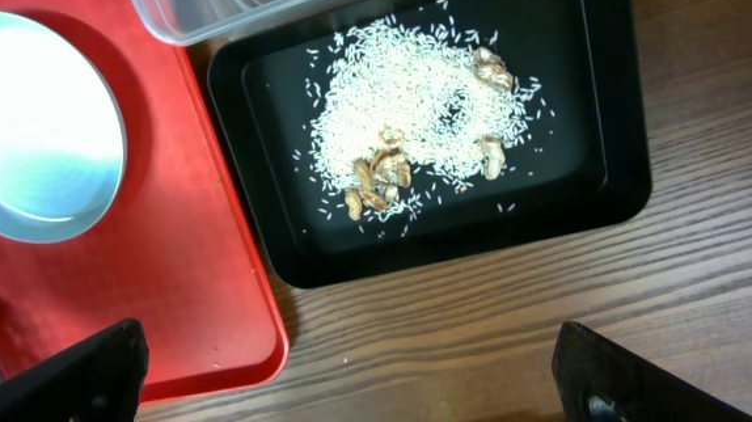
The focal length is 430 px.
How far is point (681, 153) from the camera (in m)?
0.305
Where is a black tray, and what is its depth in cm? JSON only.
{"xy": [561, 20], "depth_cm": 28.9}
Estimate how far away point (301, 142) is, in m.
0.332
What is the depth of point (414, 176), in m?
0.328
